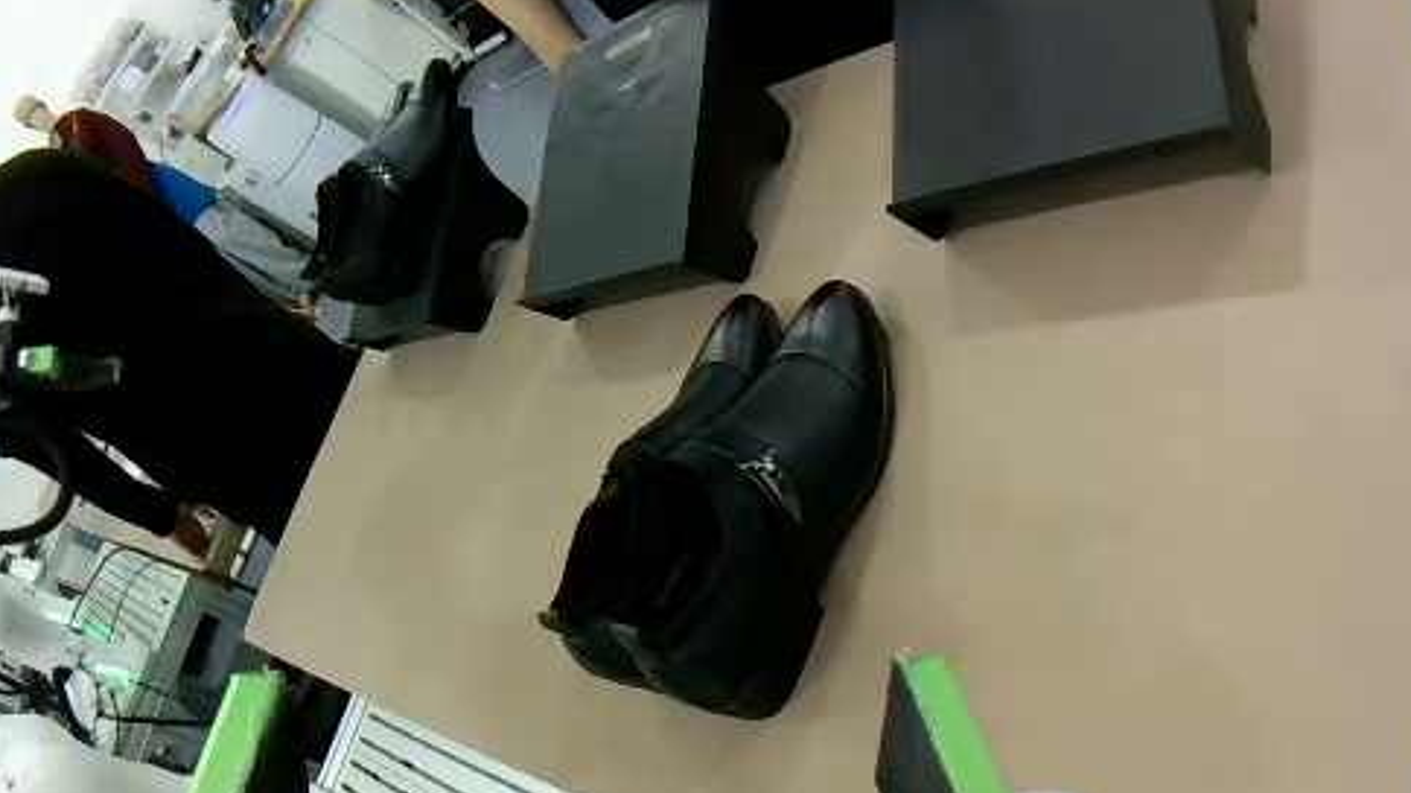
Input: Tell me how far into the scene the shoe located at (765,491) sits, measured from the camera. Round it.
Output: About 55 cm
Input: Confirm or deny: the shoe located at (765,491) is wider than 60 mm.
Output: Yes
